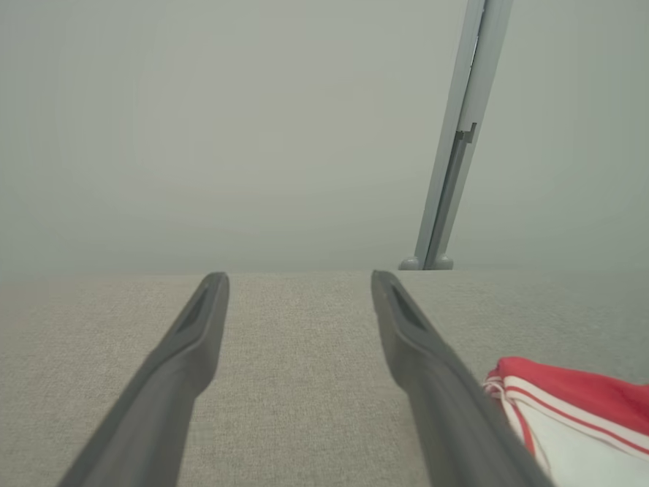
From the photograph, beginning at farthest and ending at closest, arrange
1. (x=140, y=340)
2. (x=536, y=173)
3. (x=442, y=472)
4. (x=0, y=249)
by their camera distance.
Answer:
(x=536, y=173)
(x=0, y=249)
(x=140, y=340)
(x=442, y=472)

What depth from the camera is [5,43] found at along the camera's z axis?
0.46 meters

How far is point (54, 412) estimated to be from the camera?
20.5 cm

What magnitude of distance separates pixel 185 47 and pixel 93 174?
0.24 meters

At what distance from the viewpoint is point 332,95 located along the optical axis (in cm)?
58.3

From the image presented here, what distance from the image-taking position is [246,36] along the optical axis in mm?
525

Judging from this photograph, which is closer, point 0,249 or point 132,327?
point 132,327

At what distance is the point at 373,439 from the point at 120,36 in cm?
58.6

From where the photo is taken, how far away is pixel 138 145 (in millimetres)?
549

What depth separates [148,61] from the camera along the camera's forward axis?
0.51 meters

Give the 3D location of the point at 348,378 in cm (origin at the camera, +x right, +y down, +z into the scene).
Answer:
(1.8, 9.5, 25.0)

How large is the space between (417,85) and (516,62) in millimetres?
179

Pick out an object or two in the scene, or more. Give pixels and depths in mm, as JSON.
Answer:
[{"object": "metal post", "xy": [460, 124], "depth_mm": 656}, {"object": "garment", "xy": [585, 431], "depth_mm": 177}]

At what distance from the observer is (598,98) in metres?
0.67

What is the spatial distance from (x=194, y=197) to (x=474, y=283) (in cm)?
45.1

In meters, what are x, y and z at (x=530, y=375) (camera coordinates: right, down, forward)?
(0.115, 0.074, 0.200)

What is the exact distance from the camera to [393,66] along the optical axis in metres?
0.58

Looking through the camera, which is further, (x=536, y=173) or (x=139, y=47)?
(x=536, y=173)
